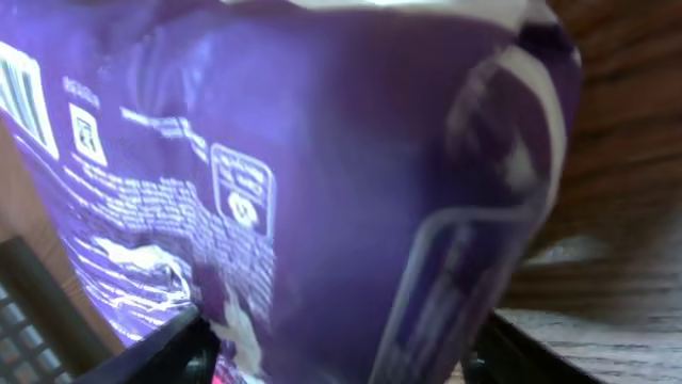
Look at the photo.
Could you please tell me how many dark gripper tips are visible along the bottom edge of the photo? There are two dark gripper tips visible.
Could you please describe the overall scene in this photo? A shiny purple package with pale printing and a barcode fills most of the view, above a brown wood-grain surface. Two dark, blurry gripper tips show at the bottom edge, and part of what looks like a keyboard is at the lower left.
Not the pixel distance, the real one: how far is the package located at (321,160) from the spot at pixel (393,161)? I'd say 0.011 metres.
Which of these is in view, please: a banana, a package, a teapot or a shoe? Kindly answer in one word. Package
